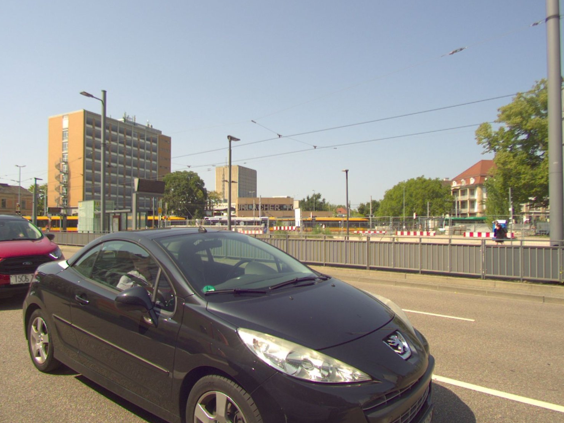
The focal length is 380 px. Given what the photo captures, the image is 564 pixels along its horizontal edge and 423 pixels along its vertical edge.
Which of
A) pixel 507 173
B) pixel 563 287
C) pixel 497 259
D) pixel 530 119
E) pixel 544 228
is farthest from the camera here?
pixel 544 228

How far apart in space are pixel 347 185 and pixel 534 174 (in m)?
40.3

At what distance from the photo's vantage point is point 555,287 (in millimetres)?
8517

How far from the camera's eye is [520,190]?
5333 centimetres

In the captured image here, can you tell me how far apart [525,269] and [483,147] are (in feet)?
178

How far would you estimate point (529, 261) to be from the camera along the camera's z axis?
8.91 meters

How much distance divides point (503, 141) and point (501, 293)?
54.9m

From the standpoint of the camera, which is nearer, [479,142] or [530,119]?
[530,119]

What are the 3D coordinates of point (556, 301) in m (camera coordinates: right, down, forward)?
(5.43, 1.74, 8.10)

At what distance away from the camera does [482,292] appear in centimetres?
882

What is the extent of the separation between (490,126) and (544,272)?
5637 cm

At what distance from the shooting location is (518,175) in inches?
2441

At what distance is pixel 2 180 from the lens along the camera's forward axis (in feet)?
108

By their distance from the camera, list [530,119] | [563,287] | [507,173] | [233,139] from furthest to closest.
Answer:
[507,173] → [530,119] → [233,139] → [563,287]

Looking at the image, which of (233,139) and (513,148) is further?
(513,148)

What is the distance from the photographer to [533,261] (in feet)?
29.1

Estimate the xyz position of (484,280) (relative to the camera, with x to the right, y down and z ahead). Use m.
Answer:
(4.66, 1.58, 9.31)

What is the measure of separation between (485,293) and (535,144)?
185ft

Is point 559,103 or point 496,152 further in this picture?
point 496,152

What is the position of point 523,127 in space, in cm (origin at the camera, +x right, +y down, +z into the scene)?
(3149, -1068, 5323)

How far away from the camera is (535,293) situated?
856 centimetres

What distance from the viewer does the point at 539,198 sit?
54.4 meters

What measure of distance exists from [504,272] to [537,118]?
51.8 metres
